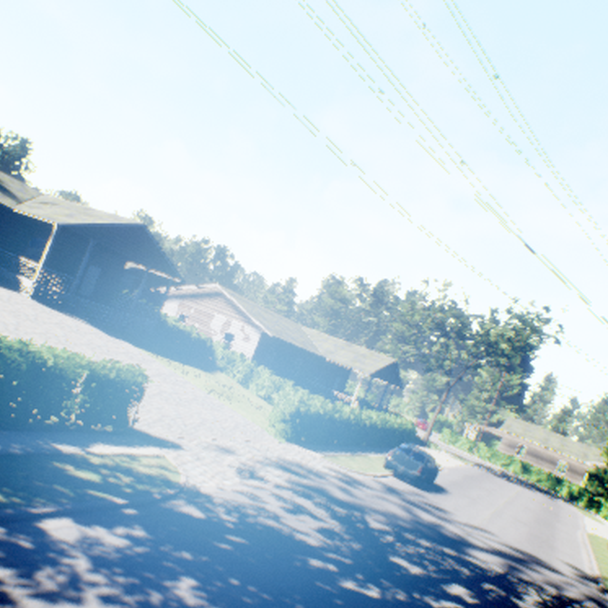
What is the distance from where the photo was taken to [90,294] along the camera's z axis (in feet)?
119

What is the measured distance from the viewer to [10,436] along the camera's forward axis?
10242 millimetres

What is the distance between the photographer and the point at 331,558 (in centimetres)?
1141

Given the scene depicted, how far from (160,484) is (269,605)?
13.2 ft

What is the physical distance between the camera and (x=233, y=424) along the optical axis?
2173 centimetres

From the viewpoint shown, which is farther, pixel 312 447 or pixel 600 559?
pixel 600 559

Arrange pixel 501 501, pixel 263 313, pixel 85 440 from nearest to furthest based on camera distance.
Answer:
pixel 85 440 → pixel 501 501 → pixel 263 313

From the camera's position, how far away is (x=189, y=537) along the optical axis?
9435mm

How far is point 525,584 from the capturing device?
53.0ft

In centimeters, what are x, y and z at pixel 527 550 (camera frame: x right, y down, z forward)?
(874, 989, 2162)

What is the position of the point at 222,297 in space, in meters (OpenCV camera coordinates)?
(-6.69, -0.41, 41.10)

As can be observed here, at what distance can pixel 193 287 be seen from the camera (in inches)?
1650

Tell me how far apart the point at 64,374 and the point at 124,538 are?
4.93 m

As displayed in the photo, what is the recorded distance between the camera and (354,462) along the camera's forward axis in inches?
986

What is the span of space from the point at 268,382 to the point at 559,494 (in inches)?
1650

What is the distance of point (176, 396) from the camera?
2152cm

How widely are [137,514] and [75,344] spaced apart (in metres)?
14.2

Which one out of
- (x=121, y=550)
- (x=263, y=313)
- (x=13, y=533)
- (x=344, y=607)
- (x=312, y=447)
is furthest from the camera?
(x=263, y=313)

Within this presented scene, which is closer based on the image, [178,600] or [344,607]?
[178,600]

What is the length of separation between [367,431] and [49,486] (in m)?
25.6

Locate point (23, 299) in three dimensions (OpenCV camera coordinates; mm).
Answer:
(-14776, -204, 25860)

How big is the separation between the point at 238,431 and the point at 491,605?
11063mm

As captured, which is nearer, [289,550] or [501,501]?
[289,550]
